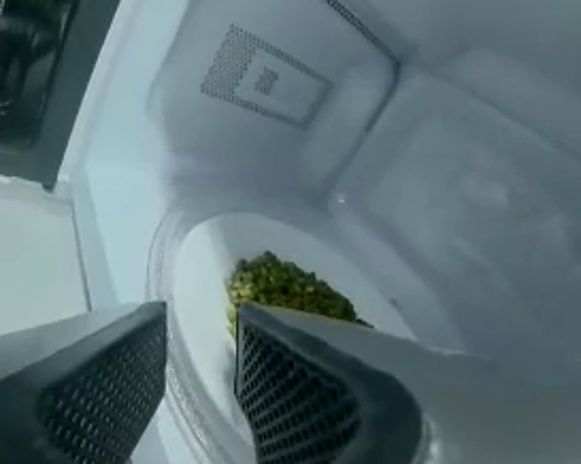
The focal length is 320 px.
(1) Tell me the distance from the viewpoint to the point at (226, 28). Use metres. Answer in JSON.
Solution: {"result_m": 0.173}
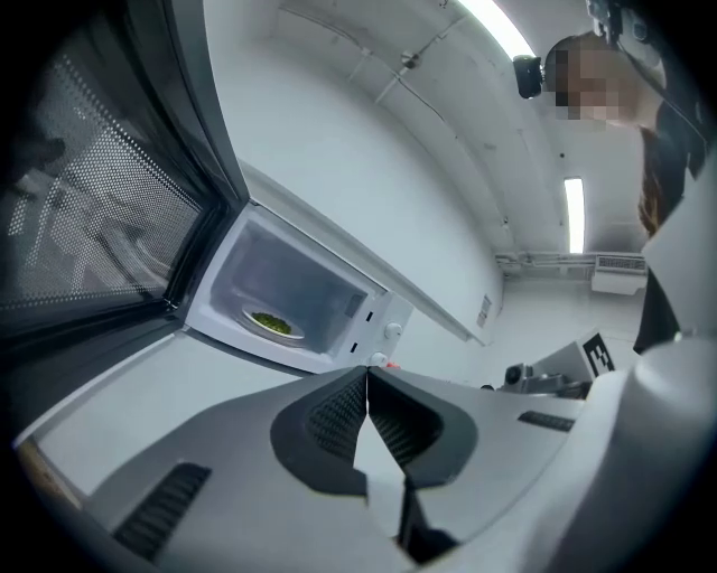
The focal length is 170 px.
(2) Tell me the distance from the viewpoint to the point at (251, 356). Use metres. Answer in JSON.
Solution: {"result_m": 0.274}
